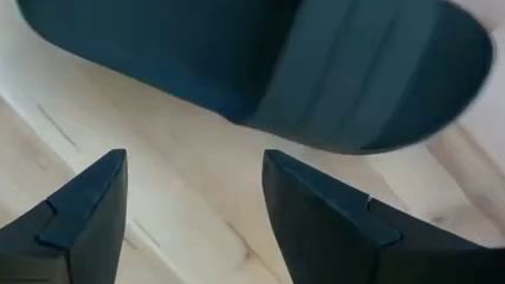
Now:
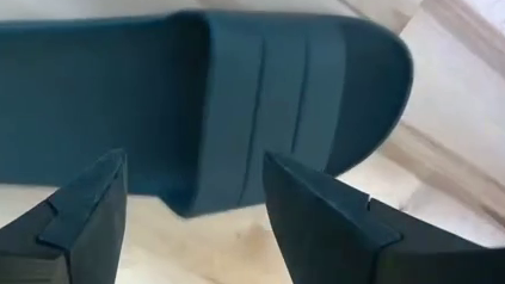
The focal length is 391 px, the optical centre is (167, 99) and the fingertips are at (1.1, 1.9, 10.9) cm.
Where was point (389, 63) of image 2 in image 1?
[472, 51]
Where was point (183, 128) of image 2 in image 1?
[261, 54]
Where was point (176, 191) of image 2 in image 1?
[238, 109]
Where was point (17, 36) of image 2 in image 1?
out of view
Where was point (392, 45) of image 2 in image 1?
[482, 39]
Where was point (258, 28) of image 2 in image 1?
out of view
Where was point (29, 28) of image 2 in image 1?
out of view
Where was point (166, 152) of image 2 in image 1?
[239, 73]
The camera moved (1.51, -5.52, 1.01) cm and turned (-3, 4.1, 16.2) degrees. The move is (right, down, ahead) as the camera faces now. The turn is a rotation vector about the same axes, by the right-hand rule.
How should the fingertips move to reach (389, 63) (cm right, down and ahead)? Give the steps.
Match in image 1: (472, 51)
Lens distortion: small
Corrected for the turn = (472, 51) rotated by (3, -4.1, -16.2) degrees = (406, -43)
Shift in y = -43 − 63 = -106 px
Pixels from centre = -43 − 99 = -142 px
Depth = (focal length × move down − pixels from centre × move ahead) ÷ shift = (391 × (-5.52) − (-142) × 1.01) ÷ (-106) = (-2158.32 − (-143.42)) ÷ (-106) = -2014.9 ÷ (-106) = 19.0 cm
Right of the camera ≈ 10.9 cm
Down from the camera ≈ -1.8 cm
Offset = (right, down, depth) − fingertips = (10.9, -1.8, 19.0) − (1.1, 1.9, 10.9) = (9.8, -3.7, 8.1) cm
Between the fingers? no
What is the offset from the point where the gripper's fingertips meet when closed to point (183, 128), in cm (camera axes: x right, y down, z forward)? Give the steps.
Match in image 1: (261, 54)
Lens distortion: small
Corrected for the turn = (261, 54) rotated by (3, -4.1, -16.2) degrees = (214, 14)
Shift in y = 14 − 128 = -114 px
Pixels from centre = 14 − 99 = -85 px
Depth = (focal length × move down − pixels from centre × move ahead) ÷ shift = (391 × (-5.52) − (-85) × 1.01) ÷ (-114) = (-2158.32 − (-85.85)) ÷ (-114) = -2072.47 ÷ (-114) = 18.2 cm
Right of the camera = (x − centre x) × depth ÷ focal length = (183 − 167) × 18.2 ÷ 391 = 0.7 cm
Down from the camera = (y − centre y) × depth ÷ focal length = (128 − 99) × 18.2 ÷ 391 = 1.3 cm
Offset = (right, down, depth) − fingertips = (0.7, 1.3, 18.2) − (1.1, 1.9, 10.9) = (-0.4, -0.6, 7.3) cm
Between the fingers? no
